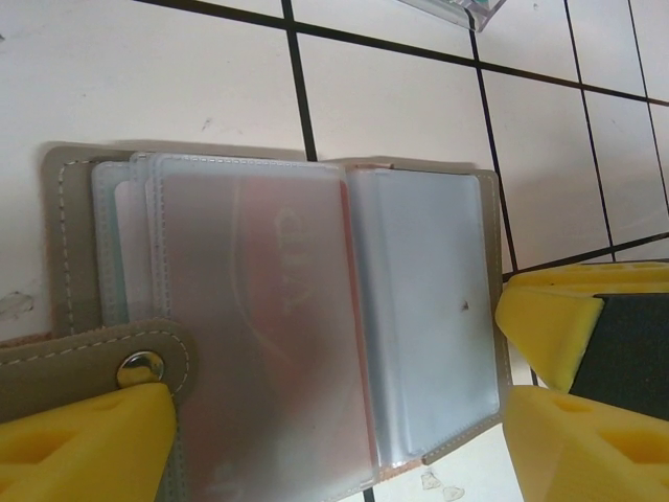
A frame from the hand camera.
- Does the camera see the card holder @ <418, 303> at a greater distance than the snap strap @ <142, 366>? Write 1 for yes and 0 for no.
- 1
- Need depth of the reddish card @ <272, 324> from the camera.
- ~109 mm
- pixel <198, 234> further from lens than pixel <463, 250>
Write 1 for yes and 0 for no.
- 0
